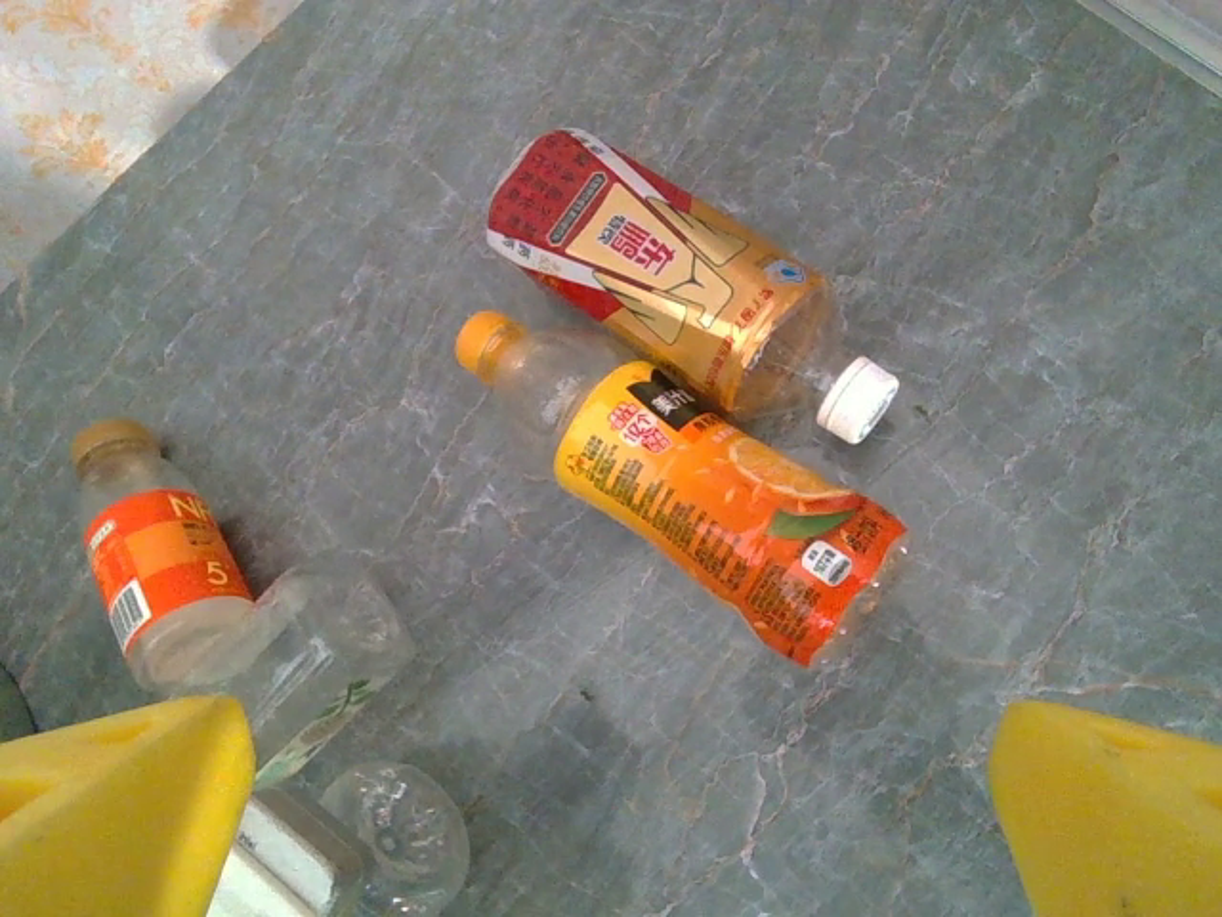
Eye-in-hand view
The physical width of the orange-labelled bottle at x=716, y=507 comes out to 54 mm.
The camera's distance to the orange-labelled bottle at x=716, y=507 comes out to 262 mm.
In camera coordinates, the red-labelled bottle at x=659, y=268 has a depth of 286 mm.
